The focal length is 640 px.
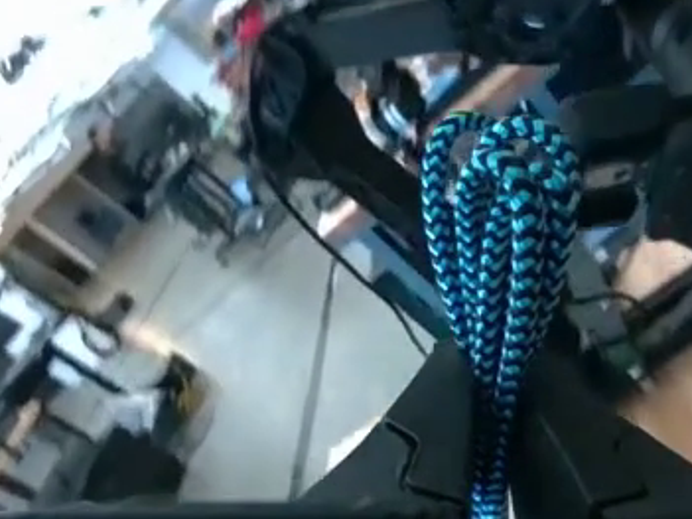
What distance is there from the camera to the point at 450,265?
3.58 inches

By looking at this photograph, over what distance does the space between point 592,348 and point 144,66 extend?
5499 millimetres

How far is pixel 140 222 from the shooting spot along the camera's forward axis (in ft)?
18.834

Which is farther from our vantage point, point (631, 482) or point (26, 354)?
point (26, 354)

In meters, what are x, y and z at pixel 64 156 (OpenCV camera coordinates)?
(-2.179, -0.800, 5.371)

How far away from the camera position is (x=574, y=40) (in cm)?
31.3

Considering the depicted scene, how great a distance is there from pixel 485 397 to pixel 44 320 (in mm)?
4815

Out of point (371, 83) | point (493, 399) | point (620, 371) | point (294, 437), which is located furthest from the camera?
point (294, 437)

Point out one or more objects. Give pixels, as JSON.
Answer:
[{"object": "blue braided cable", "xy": [497, 249]}]

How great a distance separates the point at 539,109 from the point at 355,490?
157.0cm

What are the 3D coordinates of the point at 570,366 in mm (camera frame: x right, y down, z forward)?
(214, 102, 585)

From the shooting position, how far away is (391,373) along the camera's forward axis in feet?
9.193

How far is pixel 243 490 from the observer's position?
305.1cm

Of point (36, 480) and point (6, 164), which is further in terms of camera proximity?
point (6, 164)

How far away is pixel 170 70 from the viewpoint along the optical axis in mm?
5515

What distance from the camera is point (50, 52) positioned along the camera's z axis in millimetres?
5122

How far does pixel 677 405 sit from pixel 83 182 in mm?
5613

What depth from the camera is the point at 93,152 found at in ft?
18.100
